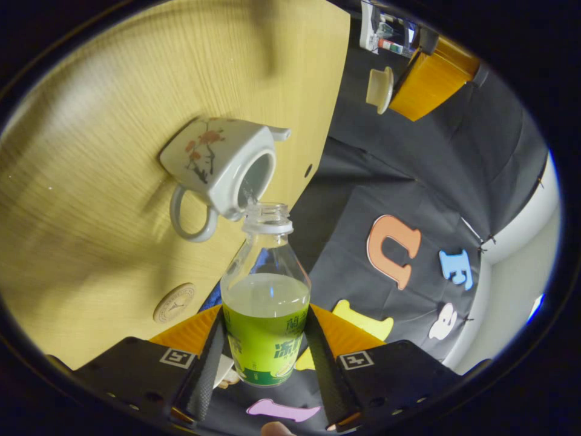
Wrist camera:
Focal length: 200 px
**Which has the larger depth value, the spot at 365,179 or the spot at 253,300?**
The spot at 365,179

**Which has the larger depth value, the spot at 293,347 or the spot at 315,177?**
The spot at 315,177

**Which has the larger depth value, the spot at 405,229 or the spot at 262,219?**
The spot at 405,229

